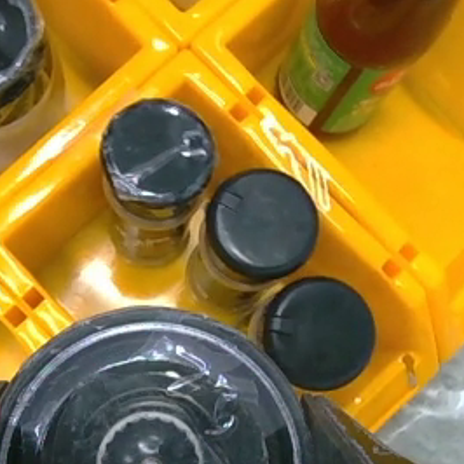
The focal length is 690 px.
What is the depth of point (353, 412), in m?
0.303
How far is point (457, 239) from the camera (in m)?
0.358
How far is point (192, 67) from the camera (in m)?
0.274
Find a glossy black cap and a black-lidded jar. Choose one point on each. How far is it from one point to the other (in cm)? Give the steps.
Glossy black cap: pixel (262, 215), depth ≈ 24.3 cm
Black-lidded jar: pixel (157, 145), depth ≈ 23.9 cm
Difference across the image ≈ 4.4 cm
Depth difference = 24.3 - 23.9 = 0.4 cm
Total distance = sqrt(difference across the image^2 + depth difference^2) = sqrt(4.4^2 + 0.4^2) = 4.4 cm
